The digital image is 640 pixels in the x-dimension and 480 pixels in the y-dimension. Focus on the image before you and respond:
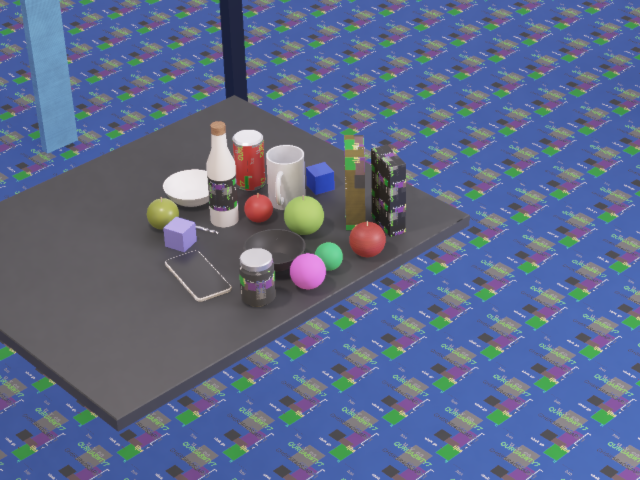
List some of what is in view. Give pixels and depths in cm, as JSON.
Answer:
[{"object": "mug", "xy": [285, 175], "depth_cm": 314.6}]

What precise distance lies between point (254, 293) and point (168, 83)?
269.0cm

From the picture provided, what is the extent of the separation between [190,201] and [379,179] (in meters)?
0.413

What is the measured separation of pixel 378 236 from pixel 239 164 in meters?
0.399

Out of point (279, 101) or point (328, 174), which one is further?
point (279, 101)

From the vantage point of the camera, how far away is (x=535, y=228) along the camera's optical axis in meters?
4.600

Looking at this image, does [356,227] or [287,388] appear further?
[287,388]

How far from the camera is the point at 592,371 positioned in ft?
13.181

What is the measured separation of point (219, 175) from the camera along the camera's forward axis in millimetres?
3074

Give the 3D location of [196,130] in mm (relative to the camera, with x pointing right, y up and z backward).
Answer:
(-290, 257, -3491)

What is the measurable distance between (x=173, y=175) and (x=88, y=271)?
34.1cm

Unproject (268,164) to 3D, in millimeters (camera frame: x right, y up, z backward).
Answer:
(-109, 160, -3155)

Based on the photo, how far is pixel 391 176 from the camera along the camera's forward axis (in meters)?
3.018

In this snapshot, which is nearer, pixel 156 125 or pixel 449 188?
pixel 449 188

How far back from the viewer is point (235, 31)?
174.98 inches

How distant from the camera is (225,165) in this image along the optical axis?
3.068 metres

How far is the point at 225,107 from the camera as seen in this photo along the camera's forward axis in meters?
3.580

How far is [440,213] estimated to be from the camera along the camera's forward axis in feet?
10.398
